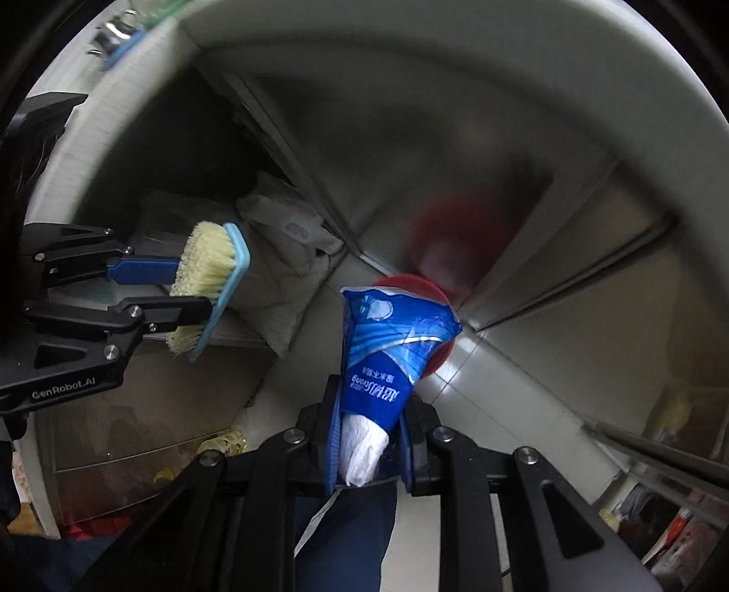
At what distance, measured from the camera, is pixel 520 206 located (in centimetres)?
12.5

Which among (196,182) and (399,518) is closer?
(196,182)

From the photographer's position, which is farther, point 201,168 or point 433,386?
point 433,386

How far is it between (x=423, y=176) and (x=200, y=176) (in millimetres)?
415

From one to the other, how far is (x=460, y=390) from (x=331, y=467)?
26.76 inches

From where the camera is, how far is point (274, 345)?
69.1 centimetres

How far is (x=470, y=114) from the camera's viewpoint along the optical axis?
0.283 ft

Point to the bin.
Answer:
[419, 284]

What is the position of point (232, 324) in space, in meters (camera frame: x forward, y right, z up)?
(0.586, -0.313, -0.035)

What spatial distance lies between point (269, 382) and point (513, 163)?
860 millimetres

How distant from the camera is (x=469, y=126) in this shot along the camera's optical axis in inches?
3.73

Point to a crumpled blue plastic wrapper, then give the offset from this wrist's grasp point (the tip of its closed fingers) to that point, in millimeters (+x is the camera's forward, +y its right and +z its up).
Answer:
(391, 350), offset (-31, 8, 22)

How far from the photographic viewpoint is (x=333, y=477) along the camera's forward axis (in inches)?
3.03

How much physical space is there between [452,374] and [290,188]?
59.4 centimetres

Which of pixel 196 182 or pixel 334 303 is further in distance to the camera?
pixel 334 303

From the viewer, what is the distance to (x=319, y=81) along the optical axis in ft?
0.396

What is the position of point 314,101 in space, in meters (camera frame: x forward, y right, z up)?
(0.148, -0.036, 0.143)

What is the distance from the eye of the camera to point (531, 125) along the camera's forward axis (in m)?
0.067

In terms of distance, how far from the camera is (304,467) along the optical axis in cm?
7.1
